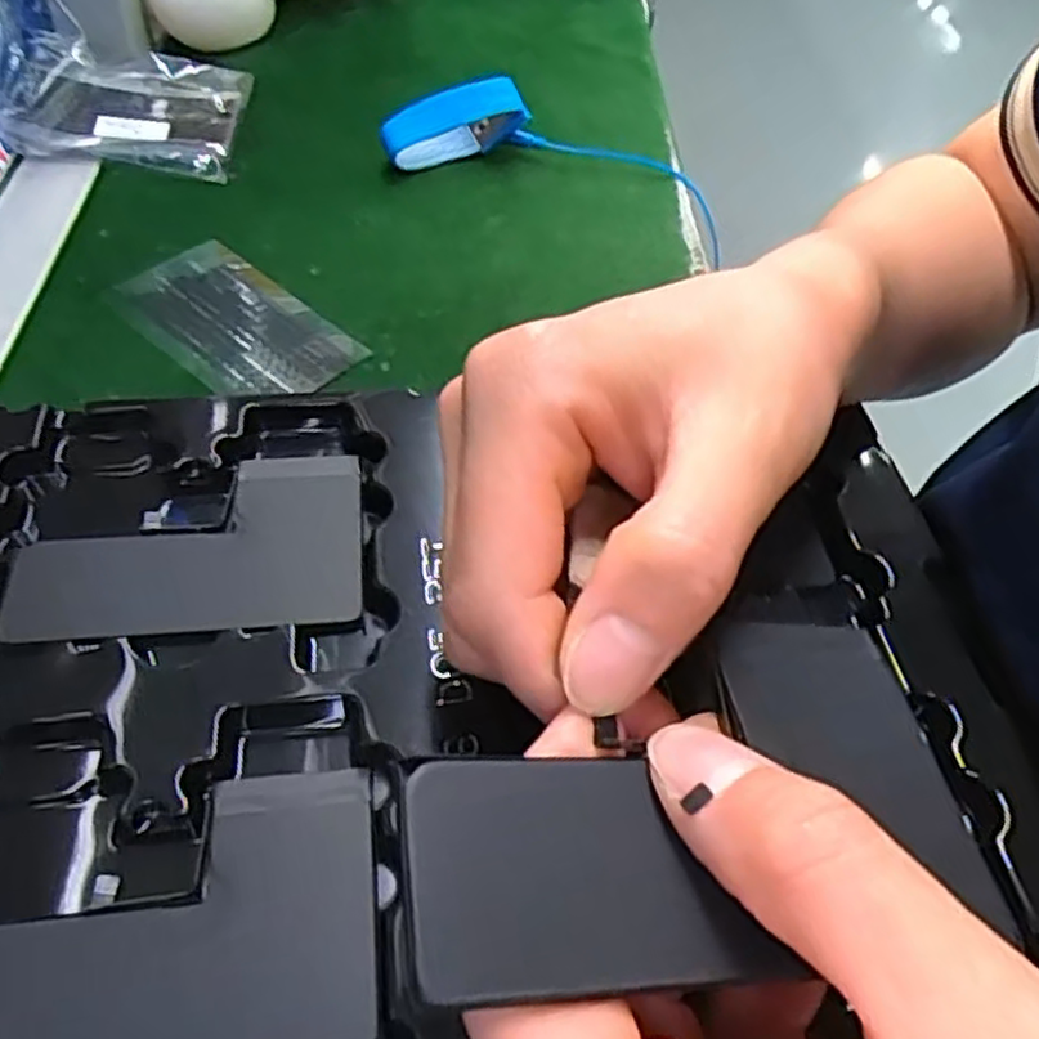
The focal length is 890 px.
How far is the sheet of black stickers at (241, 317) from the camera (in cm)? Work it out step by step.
Endpoints: (112, 293), (369, 356)
True size ≈ 11.2 cm
Apparent size = √((369 − 112)² + (356 − 293)²) = 265 px
Depth = focal length × true size ÷ apparent size = 890 × 11.2 ÷ 265 = 37.6 cm
